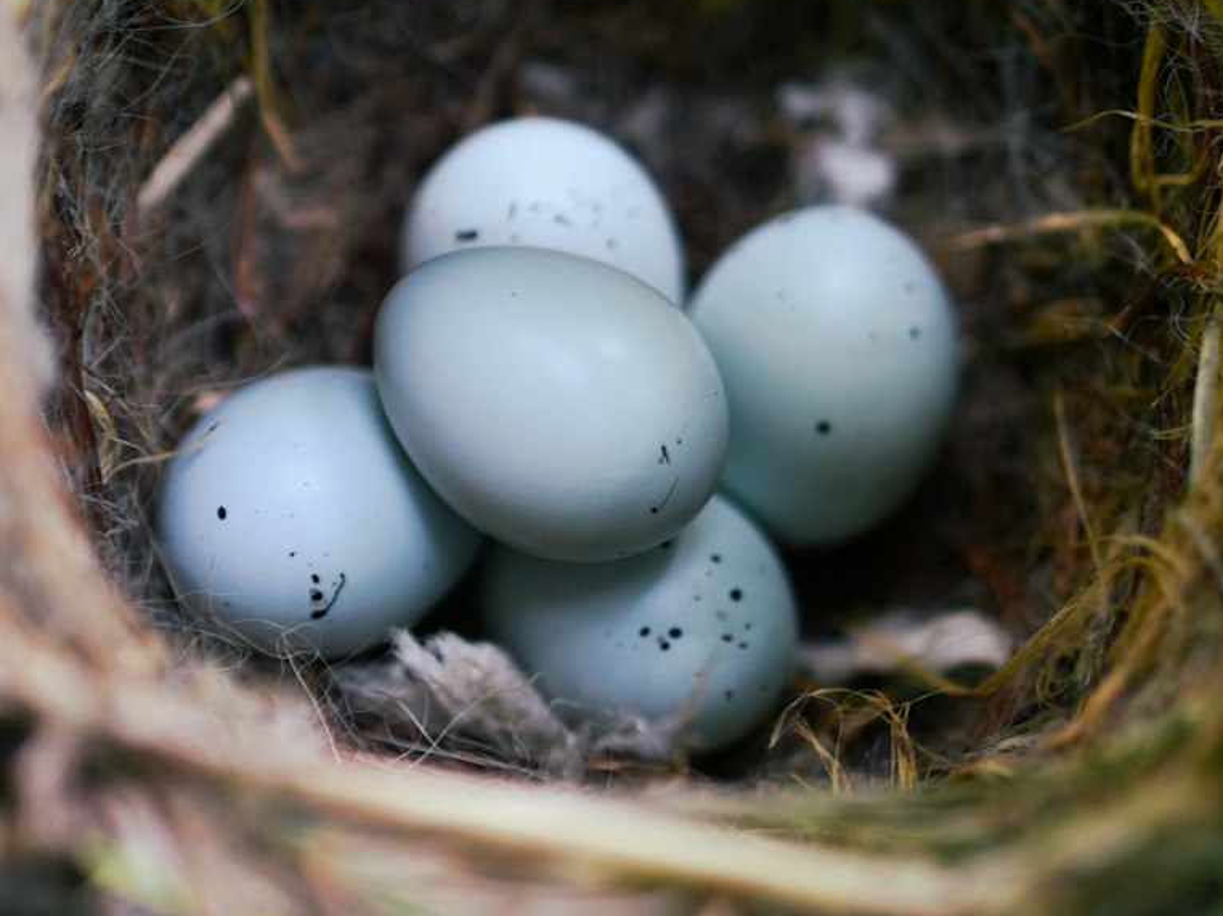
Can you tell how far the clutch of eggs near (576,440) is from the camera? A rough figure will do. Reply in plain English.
It's roughly 115 mm from the lens.
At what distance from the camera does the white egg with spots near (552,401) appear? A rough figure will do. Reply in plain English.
115 mm.
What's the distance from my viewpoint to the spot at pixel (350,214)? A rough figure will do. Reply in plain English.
Around 140 mm.
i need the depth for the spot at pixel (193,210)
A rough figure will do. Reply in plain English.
About 132 mm from the camera.
